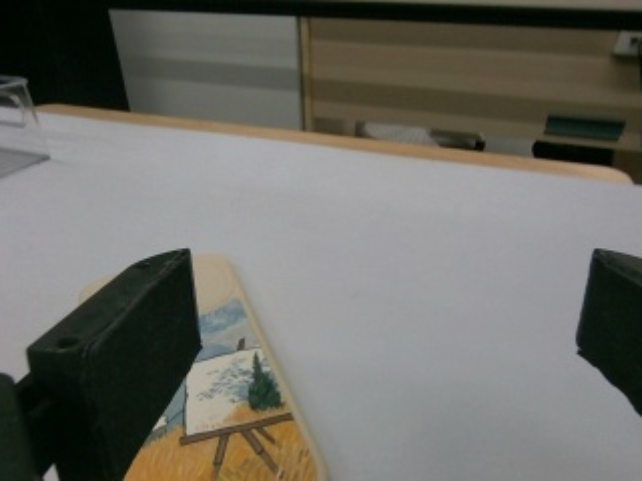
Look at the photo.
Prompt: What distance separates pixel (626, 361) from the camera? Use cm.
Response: 8.1

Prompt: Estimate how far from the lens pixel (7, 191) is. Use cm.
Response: 38.2

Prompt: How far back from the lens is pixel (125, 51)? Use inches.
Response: 66.5

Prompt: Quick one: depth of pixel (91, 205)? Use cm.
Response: 35.5

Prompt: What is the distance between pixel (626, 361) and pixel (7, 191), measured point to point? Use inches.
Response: 17.6

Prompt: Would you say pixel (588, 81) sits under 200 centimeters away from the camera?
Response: Yep.

